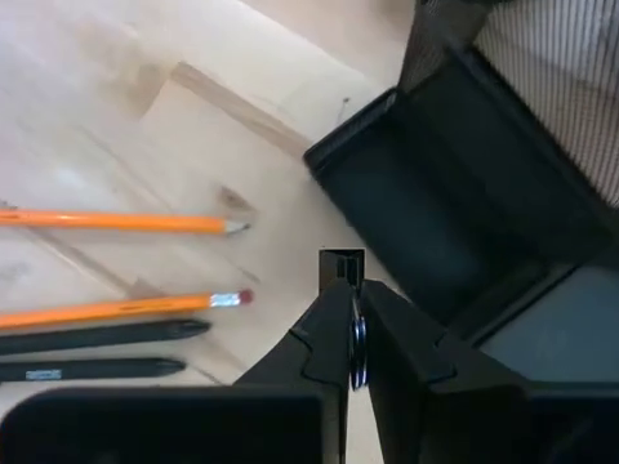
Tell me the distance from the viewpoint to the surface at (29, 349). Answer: 225 mm
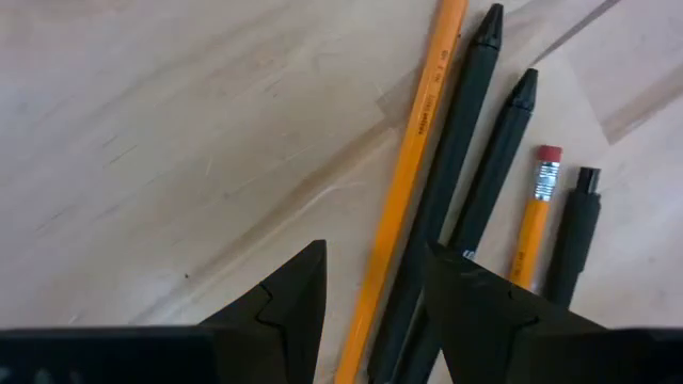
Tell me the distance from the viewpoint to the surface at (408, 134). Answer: 114 mm
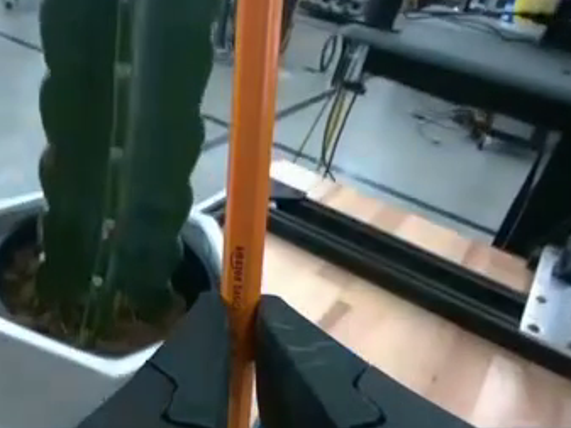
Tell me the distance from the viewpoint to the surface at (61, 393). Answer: 212 mm
